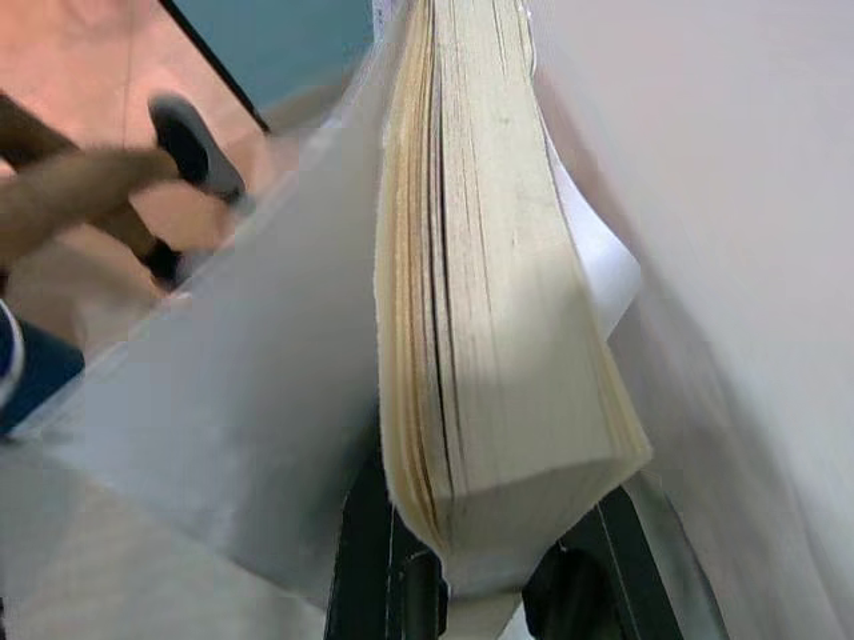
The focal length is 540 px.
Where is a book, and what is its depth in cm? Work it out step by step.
Pixel: (495, 320)
Endpoints: (377, 318), (580, 261)
Size in pixels = sqrt((580 - 377)**2 + (318 - 261)**2) = 211 px
True size ~ 2.7 cm
Distance from the camera = focal length * true size / size in pixels = 540 * 2.7 / 211 = 6.9 cm
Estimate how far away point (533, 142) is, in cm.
8.0
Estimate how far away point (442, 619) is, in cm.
6.6
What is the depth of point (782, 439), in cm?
24.5
